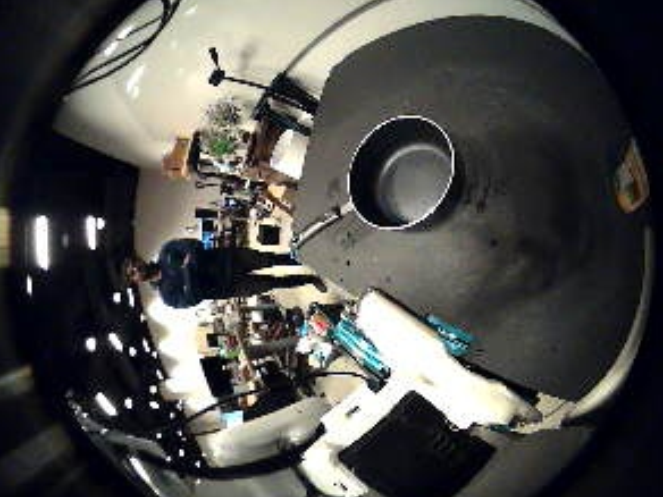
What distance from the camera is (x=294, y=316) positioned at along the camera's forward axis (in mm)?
2245

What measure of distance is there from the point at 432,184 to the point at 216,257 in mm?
1421

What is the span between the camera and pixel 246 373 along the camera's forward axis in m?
1.448

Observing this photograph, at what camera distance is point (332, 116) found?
52.5cm

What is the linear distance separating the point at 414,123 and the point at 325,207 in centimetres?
33.7

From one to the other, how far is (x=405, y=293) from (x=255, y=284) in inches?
52.66

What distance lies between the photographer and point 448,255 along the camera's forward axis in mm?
259

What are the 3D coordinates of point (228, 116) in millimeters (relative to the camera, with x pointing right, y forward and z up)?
(-732, 916, 906)

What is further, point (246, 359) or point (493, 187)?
point (246, 359)

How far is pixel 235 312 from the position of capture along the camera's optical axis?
7.140ft

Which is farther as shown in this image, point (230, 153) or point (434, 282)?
point (230, 153)

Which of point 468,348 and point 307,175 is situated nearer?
point 468,348

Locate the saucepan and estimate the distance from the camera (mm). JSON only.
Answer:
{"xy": [400, 171], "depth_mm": 327}

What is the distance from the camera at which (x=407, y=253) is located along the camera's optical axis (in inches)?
12.55

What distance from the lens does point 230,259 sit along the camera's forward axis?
4.140ft

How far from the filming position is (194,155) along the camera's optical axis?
1539 mm

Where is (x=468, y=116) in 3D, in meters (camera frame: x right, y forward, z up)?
(0.251, 0.212, 0.246)

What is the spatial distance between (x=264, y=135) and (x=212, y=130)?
0.391 metres
